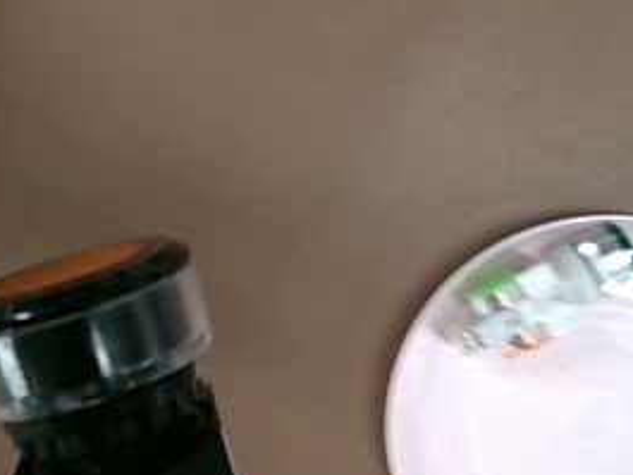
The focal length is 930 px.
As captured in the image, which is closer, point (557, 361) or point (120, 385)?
point (120, 385)

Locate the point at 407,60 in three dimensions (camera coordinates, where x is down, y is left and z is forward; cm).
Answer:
(-7.8, -3.9, 41.5)

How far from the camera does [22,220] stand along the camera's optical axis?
428 millimetres

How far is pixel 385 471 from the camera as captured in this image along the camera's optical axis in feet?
1.404

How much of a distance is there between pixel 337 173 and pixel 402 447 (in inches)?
4.94

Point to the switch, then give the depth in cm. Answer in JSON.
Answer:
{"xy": [99, 387], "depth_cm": 11.4}

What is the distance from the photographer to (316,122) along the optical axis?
1.374 ft

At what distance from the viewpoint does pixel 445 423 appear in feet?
1.384

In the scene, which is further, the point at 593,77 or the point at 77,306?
the point at 593,77

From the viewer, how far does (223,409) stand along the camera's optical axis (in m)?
0.430

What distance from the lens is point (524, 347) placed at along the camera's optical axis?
1.276ft

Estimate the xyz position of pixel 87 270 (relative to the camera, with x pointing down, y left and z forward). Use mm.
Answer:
(5, 31, 121)

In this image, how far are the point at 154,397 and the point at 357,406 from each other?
316 millimetres

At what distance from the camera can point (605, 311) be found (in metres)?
0.417

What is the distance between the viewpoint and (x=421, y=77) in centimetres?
41.5

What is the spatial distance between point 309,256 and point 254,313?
0.121 ft

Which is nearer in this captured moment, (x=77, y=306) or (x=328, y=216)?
(x=77, y=306)

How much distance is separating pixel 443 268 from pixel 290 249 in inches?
2.72
